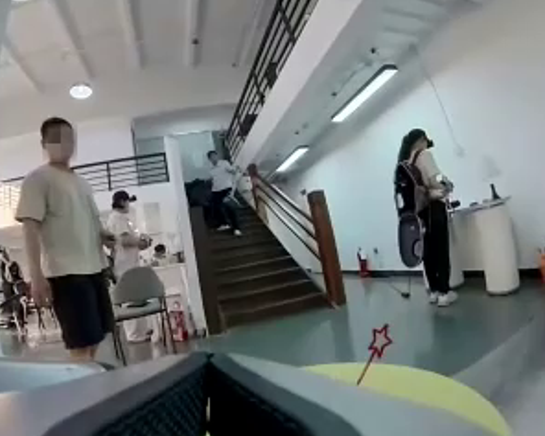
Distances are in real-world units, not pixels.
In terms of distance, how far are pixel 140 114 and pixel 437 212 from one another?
676.9cm

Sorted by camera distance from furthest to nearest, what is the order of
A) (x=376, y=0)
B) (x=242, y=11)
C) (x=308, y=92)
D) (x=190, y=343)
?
(x=242, y=11) → (x=308, y=92) → (x=190, y=343) → (x=376, y=0)

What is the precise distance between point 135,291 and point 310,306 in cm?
180.5

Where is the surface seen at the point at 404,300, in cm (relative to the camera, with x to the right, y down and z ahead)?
(126.0, 76.9, 255.1)

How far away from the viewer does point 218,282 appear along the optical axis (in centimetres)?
318.3

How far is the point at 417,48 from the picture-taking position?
2720 mm

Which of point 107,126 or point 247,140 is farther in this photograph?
point 107,126

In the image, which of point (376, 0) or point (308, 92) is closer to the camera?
point (376, 0)

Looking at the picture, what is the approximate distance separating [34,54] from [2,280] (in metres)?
5.103

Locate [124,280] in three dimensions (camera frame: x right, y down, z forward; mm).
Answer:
(-1086, 474, 1847)

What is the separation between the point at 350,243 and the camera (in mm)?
4607

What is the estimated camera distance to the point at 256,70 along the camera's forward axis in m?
4.164

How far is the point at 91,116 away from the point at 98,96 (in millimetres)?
634

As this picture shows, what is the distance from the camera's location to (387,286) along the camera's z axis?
127.69 inches

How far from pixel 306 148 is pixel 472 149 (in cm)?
262.8

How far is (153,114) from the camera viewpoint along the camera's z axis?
256.09 inches

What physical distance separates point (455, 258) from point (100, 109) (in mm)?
7756

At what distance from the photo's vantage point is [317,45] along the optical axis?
2355 millimetres

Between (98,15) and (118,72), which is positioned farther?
(118,72)

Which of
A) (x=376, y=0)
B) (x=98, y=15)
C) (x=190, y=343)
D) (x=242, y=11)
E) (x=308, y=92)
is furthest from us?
(x=242, y=11)

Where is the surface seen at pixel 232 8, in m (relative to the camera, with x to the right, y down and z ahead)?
(-0.696, -4.664, 5.310)

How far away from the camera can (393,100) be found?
3270mm

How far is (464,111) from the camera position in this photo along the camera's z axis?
8.031ft
